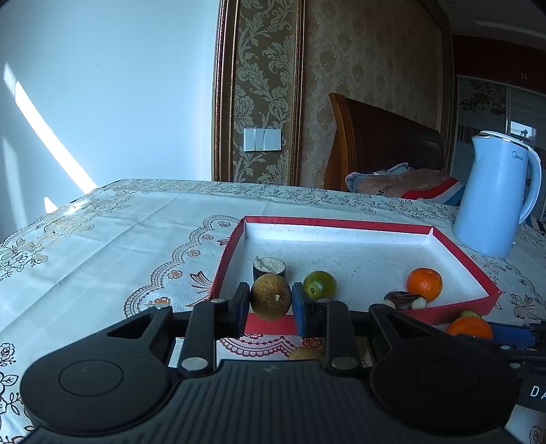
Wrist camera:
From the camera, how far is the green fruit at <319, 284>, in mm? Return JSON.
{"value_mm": 240}
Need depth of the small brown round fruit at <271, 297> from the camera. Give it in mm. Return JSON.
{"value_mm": 137}
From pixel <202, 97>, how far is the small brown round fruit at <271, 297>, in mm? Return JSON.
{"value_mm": 868}
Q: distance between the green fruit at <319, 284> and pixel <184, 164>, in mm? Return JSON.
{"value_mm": 780}
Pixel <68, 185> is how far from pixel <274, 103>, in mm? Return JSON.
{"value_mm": 847}
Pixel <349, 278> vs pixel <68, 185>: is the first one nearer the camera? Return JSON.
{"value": true}
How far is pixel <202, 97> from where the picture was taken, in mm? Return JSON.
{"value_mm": 806}
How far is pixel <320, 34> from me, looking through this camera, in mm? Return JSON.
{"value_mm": 996}
